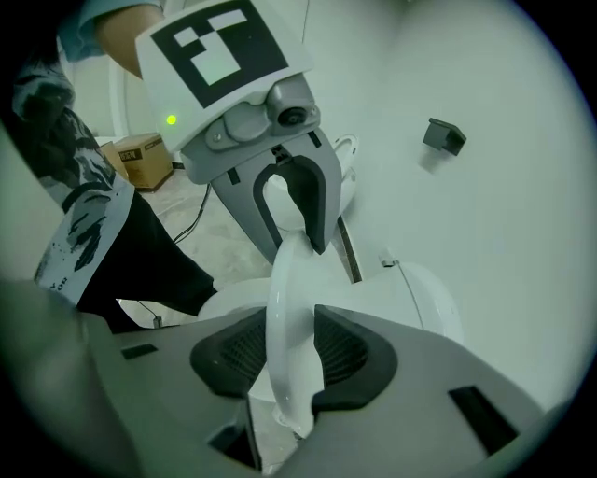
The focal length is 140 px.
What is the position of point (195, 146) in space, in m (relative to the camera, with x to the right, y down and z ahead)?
(-0.066, -0.058, 0.069)

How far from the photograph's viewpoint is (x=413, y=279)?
1.043 ft

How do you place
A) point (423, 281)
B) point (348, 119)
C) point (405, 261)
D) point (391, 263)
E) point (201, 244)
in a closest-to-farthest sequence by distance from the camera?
point (423, 281) < point (391, 263) < point (405, 261) < point (201, 244) < point (348, 119)

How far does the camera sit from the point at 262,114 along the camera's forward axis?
7.0cm

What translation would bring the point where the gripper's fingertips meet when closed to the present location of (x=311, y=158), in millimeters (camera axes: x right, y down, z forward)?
(18, -121, 5)

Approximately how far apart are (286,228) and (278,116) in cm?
107.8

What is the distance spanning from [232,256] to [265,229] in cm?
88.1

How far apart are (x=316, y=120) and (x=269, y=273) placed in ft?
2.865

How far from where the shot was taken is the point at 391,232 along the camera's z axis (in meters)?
0.748

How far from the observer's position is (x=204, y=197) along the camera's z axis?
1.138m

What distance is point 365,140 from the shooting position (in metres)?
1.086

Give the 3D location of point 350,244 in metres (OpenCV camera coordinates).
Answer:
(0.440, 0.057, 1.163)

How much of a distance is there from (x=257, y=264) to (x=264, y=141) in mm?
879

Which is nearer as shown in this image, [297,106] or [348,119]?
[297,106]

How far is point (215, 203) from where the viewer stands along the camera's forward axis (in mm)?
1132

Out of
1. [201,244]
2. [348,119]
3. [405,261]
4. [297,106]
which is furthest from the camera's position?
[348,119]

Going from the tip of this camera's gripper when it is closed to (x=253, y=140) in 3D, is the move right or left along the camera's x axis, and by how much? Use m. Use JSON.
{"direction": "left", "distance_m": 0.022}

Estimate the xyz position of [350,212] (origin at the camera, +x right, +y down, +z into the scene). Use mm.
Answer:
(477, -231, 1252)

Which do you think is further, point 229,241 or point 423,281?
point 229,241

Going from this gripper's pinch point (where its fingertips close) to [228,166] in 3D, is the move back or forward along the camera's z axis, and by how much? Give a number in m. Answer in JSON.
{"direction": "back", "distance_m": 0.023}

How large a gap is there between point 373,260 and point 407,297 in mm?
582

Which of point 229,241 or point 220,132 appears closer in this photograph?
point 220,132

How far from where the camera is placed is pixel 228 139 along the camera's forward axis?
0.072 meters

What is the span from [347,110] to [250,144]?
1636 mm

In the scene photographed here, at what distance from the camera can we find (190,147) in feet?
0.223

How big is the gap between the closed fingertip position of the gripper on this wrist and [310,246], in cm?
6.2

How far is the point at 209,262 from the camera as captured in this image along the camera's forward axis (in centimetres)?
80.7
